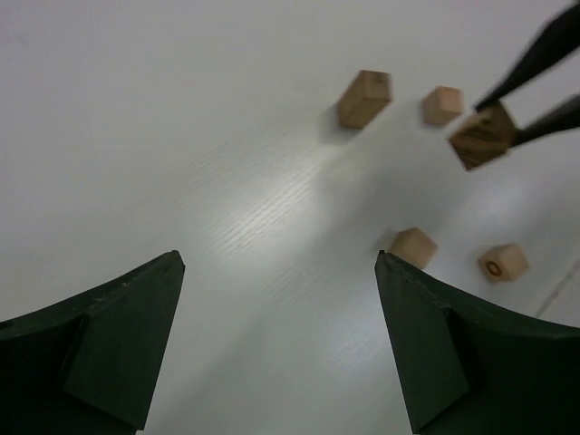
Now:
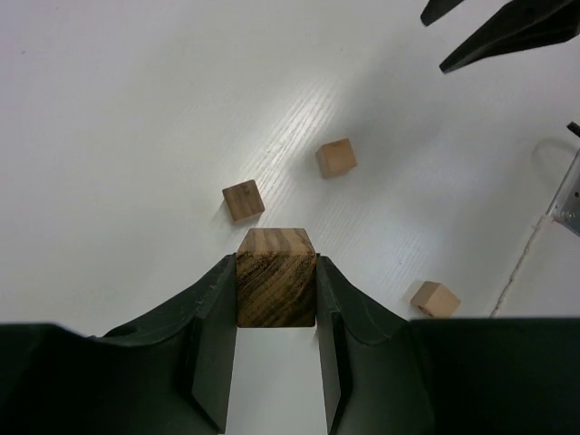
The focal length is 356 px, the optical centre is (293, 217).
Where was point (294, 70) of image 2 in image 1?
[419, 32]
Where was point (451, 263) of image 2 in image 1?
[519, 240]
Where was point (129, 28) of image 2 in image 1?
out of view
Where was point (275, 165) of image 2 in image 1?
hidden
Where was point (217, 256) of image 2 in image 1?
[317, 146]
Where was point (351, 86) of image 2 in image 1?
[461, 63]
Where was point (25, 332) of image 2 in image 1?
on the gripper
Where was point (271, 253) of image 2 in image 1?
moved
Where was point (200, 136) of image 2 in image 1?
[331, 46]
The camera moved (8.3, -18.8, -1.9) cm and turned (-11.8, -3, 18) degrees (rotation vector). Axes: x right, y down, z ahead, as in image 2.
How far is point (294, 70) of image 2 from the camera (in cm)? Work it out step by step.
Match in image 1: (419, 32)
Lens distortion: small
Corrected for the turn = (419, 32) rotated by (11.8, 3, -18) degrees = (374, -119)
Parallax in y = -119 - 70 = -189 px
Pixels from centre = -119 - 217 = -336 px
Depth = (focal length * move down - pixels from centre * move ahead) / parallax = (356 * (-18.8) - (-336) * (-1.9)) / (-189) = (-6692.8 - 638.4) / (-189) = -7331.2 / (-189) = 38.8 cm
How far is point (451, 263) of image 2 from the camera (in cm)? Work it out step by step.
Match in image 1: (519, 240)
Lens distortion: small
Corrected for the turn = (519, 240) rotated by (11.8, 3, -18) degrees = (537, 88)
Parallax in y = 88 - 263 = -175 px
Pixels from centre = 88 - 217 = -129 px
Depth = (focal length * move down - pixels from centre * move ahead) / parallax = (356 * (-18.8) - (-129) * (-1.9)) / (-175) = (-6692.8 - 245.1) / (-175) = -6937.9 / (-175) = 39.6 cm
